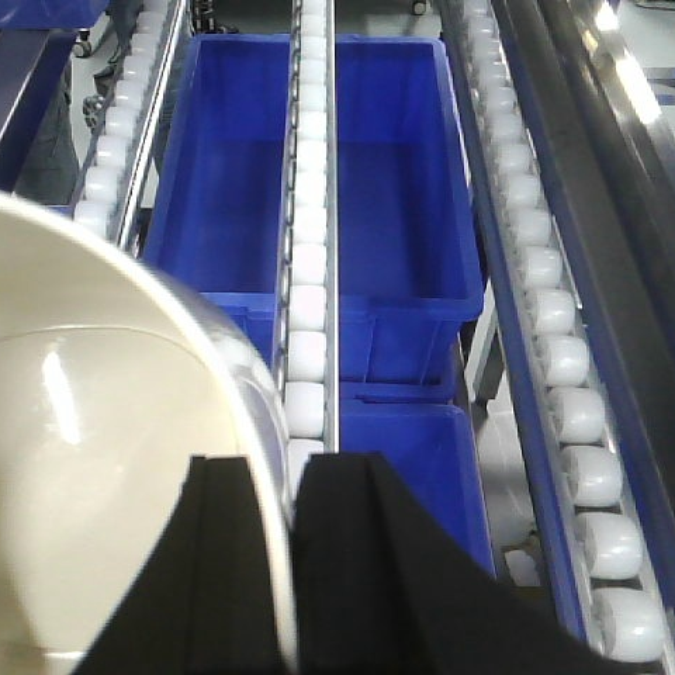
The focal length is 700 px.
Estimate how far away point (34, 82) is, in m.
0.539
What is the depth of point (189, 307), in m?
0.119
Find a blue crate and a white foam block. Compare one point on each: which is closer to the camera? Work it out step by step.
Blue crate: pixel (412, 281), depth ≈ 87.6 cm
White foam block: pixel (592, 470), depth ≈ 34.9 cm
Compare the depths: 34.9 < 87.6
Answer: white foam block
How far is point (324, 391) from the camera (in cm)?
38.3
